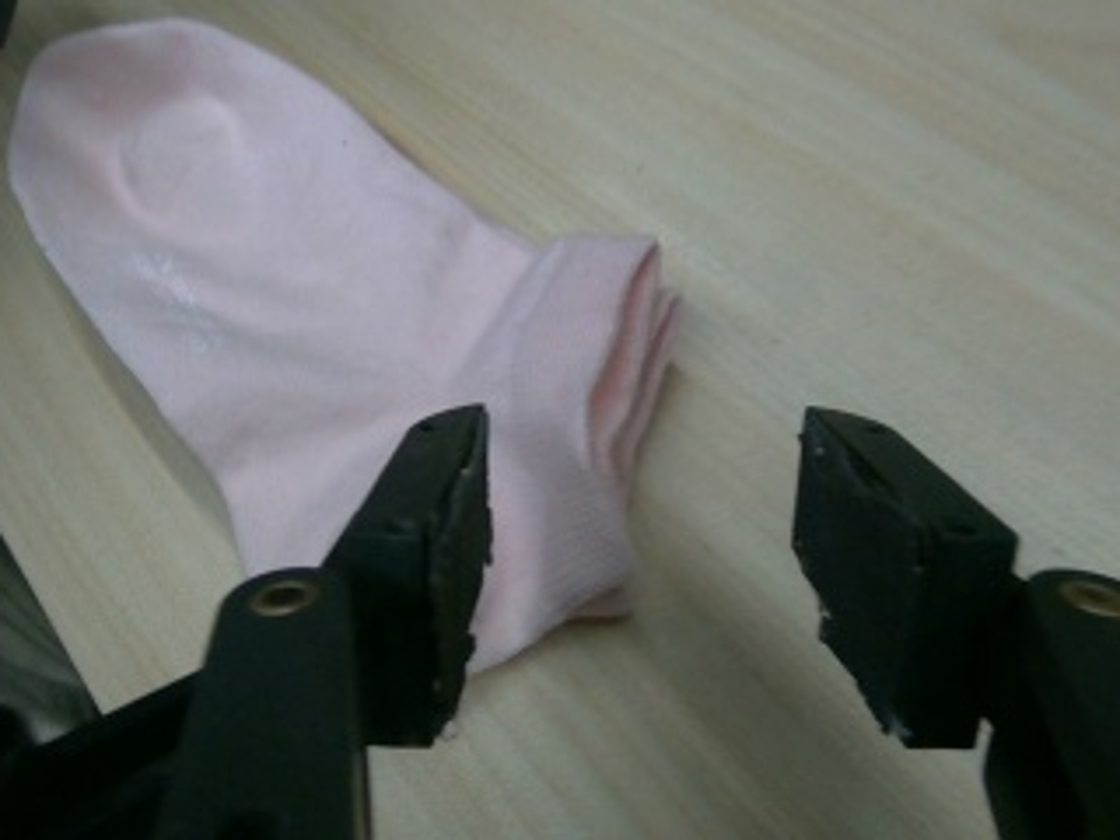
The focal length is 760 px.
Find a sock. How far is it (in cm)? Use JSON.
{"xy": [295, 299], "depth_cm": 17.0}
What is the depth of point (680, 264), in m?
0.166
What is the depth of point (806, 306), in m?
0.157
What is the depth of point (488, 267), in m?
0.168
